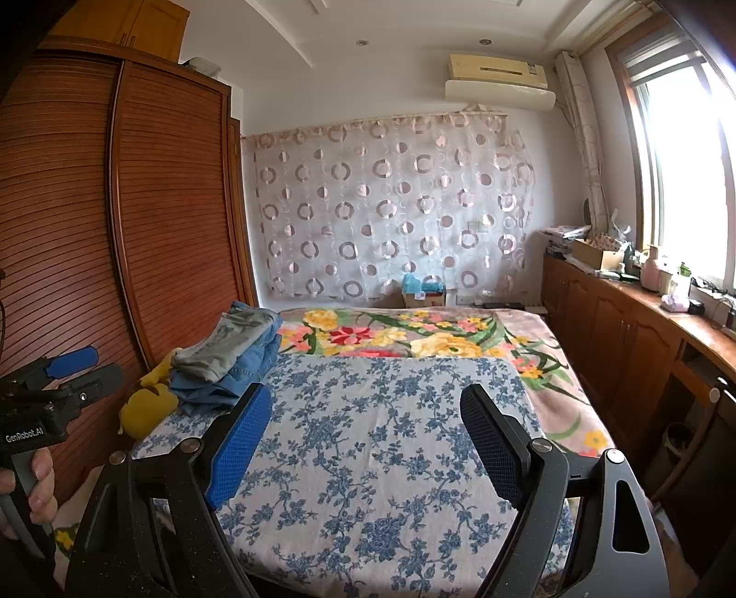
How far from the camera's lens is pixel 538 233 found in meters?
1.90

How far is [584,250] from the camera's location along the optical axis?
58.75 inches

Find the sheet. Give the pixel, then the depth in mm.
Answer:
(377, 436), 438 mm

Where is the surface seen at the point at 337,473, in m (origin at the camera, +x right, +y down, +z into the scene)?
(-0.033, 0.206, 0.373)

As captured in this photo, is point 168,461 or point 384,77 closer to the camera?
point 168,461

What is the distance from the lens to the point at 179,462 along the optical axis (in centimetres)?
7.3

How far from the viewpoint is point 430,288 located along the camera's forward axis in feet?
7.12

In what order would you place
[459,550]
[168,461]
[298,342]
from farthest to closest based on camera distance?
[298,342] > [459,550] > [168,461]

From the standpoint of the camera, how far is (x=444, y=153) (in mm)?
1838

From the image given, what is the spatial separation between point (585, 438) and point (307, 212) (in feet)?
7.28

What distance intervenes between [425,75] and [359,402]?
2.36 metres

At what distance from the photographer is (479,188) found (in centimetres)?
188.4

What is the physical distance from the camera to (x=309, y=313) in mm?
1604

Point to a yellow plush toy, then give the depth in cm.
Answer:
[147, 405], 58.0 cm

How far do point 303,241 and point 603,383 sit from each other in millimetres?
2325

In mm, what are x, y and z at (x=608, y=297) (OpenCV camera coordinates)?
(1393, -149, 1233)

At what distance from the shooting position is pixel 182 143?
877 mm

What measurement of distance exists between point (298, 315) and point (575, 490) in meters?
1.59

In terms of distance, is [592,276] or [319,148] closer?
[592,276]
